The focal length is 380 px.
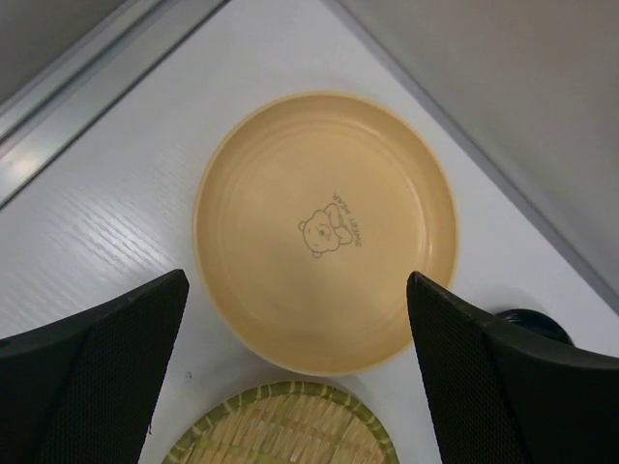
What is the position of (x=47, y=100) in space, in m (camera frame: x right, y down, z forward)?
(-0.171, -0.089, 0.245)

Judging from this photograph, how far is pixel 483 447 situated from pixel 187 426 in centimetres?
22.2

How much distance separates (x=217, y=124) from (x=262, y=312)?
13.8cm

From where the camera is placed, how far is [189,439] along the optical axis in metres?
0.232

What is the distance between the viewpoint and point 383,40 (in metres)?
0.323

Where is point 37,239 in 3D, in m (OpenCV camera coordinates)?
(-0.169, 0.002, 0.233)

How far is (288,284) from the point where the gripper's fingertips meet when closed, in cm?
12.8

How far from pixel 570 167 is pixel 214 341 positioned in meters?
0.312

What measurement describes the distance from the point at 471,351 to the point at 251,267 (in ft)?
0.643

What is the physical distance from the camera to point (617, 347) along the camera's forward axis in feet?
1.245

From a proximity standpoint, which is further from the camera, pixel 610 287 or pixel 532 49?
pixel 610 287

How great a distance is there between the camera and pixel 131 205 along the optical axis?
251mm

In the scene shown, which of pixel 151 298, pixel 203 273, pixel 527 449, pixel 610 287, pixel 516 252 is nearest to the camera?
pixel 527 449

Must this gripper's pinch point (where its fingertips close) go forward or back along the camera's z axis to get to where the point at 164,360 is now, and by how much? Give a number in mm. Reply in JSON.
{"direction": "back", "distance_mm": 23}

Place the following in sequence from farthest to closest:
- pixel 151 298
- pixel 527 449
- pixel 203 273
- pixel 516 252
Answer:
pixel 516 252 → pixel 203 273 → pixel 151 298 → pixel 527 449

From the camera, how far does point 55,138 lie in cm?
24.1

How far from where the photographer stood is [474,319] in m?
0.095

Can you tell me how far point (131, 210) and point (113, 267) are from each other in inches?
1.53

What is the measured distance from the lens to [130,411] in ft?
0.338

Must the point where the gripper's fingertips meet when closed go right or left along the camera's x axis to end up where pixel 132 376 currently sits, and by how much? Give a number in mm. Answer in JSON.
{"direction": "left", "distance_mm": 43}

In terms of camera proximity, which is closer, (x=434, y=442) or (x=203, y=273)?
(x=203, y=273)

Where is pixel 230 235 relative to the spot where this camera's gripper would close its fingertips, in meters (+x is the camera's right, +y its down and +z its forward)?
(-0.049, -0.017, 0.116)

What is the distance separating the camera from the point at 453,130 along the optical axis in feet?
1.113

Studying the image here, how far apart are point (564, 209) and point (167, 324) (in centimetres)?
36.6

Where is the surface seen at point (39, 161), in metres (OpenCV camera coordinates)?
(-0.171, -0.047, 0.237)

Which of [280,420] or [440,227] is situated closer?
[280,420]

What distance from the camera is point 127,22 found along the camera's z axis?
0.268m
